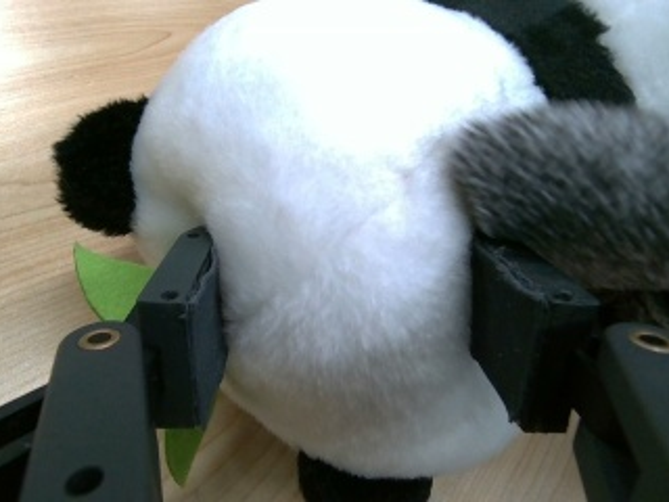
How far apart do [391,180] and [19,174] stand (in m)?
0.138

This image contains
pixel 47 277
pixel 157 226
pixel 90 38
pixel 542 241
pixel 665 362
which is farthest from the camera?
pixel 90 38

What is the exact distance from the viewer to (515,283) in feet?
0.241

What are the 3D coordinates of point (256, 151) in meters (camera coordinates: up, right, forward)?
(0.022, -0.017, 0.100)

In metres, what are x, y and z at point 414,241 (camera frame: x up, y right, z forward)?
(0.002, 0.016, 0.095)

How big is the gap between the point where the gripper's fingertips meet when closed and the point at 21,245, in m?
0.108

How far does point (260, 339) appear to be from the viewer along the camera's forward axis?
0.302ft

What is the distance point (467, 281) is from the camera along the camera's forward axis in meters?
0.088

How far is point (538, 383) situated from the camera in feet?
0.234

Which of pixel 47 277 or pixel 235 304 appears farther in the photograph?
pixel 47 277

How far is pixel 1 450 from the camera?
60 mm

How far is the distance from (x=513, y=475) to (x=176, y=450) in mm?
133

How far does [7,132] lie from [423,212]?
0.526 ft

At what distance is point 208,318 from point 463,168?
6.1 cm

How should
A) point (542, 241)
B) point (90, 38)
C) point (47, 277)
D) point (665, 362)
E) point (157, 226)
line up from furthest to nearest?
point (90, 38)
point (47, 277)
point (157, 226)
point (542, 241)
point (665, 362)

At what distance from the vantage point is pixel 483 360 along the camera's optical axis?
0.085 m

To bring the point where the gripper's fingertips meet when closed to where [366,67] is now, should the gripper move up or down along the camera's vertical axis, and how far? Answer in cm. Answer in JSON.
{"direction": "up", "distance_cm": 4.3}

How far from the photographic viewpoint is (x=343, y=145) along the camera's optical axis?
0.319 feet

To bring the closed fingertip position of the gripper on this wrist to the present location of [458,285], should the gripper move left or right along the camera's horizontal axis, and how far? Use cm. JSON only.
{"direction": "right", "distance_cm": 2.3}

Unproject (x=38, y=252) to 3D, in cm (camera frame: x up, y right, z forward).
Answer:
(0.0, -9.8, 14.2)

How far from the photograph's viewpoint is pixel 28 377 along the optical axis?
0.122 meters

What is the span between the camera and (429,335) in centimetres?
8.9

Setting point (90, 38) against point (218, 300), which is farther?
point (90, 38)

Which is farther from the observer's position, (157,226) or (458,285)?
(157,226)

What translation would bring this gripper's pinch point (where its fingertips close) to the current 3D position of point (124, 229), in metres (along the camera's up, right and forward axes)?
(0.008, -0.061, 0.013)

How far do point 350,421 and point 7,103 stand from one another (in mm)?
177

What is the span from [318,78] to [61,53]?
0.528ft
